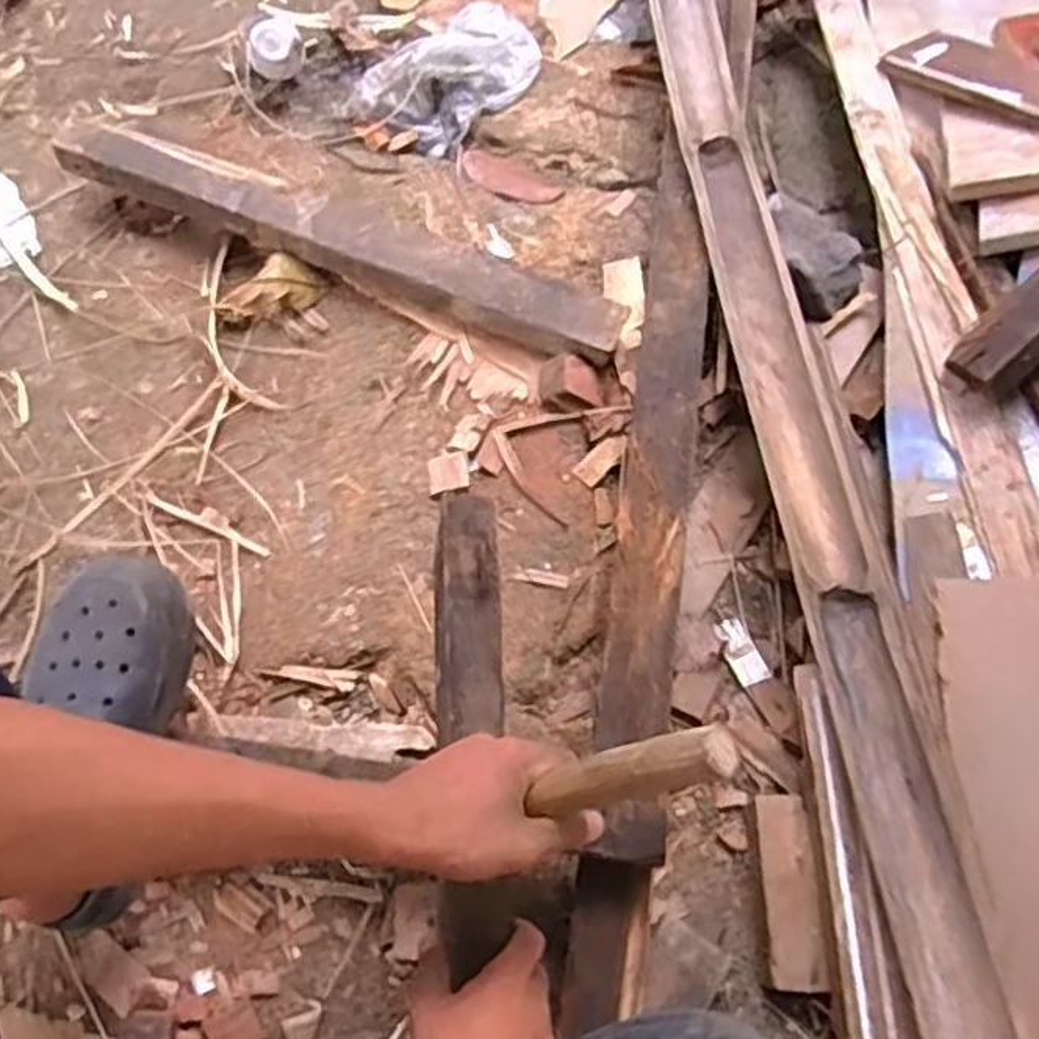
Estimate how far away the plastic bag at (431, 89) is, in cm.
109.4
